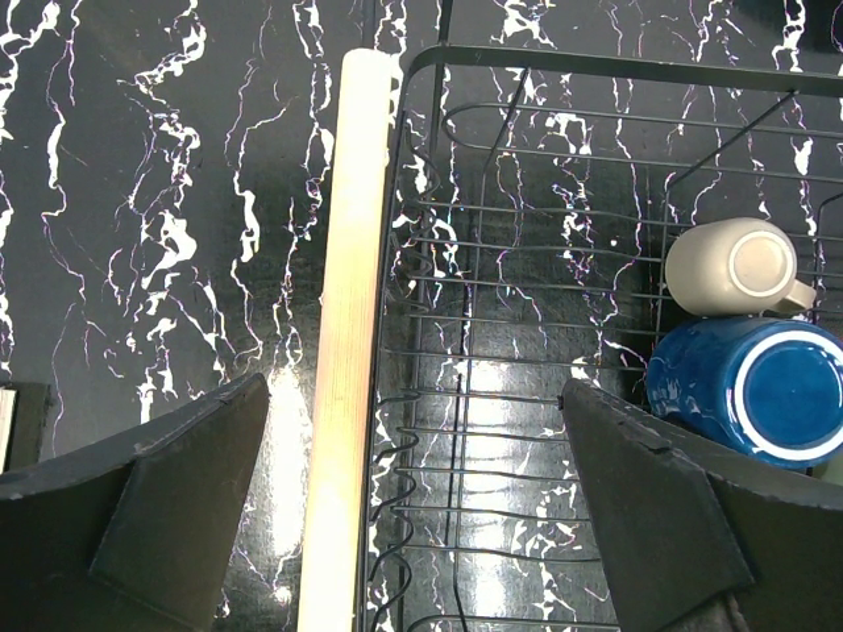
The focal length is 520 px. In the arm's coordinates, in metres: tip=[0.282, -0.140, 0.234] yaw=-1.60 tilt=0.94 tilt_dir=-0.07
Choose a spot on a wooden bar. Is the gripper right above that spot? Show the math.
Wooden bar: at (345, 342)
Where the gripper would land: (402, 371)
Gap right in the picture ≈ -0.023 m
Gap up in the picture ≈ 0.014 m
Picture right, in the arm's axes = (cos(yaw), sin(yaw)) = (cos(-1.60), sin(-1.60)) = (-0.029, -1.000)
Picture up, in the arm's axes = (-sin(yaw), cos(yaw)) = (1.000, -0.029)
Move = gap right * picture right + gap up * picture up = -0.023 * (-0.029, -1.000) + 0.014 * (1.000, -0.029) = (0.015, 0.023) m
Goal = tip + move = (0.282, -0.140) + (0.015, 0.023) = (0.297, -0.117) m
Length of the move = sqrt(0.015^2 + 0.023^2) = 0.027 m
Lined up (within 0.02 m)? 0.027 >= 0.02, so no
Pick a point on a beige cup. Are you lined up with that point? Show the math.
Beige cup: at (733, 267)
Where the gripper would land: (402, 371)
Gap right in the picture ≈ 0.197 m
Gap up in the picture ≈ 0.066 m
Picture right, in the arm's axes = (cos(yaw), sin(yaw)) = (cos(-1.60), sin(-1.60)) = (-0.029, -1.000)
Picture up, in the arm's axes = (-sin(yaw), cos(yaw)) = (1.000, -0.029)
Move = gap right * picture right + gap up * picture up = 0.197 * (-0.029, -1.000) + 0.066 * (1.000, -0.029) = (0.060, -0.199) m
Goal = tip + move = (0.282, -0.140) + (0.060, -0.199) = (0.342, -0.339) m
Length of the move = sqrt(0.060^2 + (-0.199)^2) = 0.208 m
Lined up (within 0.02 m)? 0.208 >= 0.02, so no
